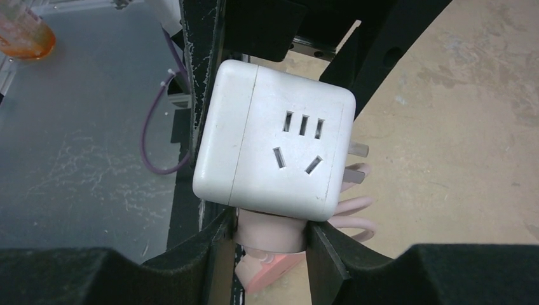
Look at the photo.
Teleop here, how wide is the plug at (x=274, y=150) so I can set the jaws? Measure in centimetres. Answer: About 5.6 centimetres.
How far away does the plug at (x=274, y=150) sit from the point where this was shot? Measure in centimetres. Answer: About 10.5 centimetres.
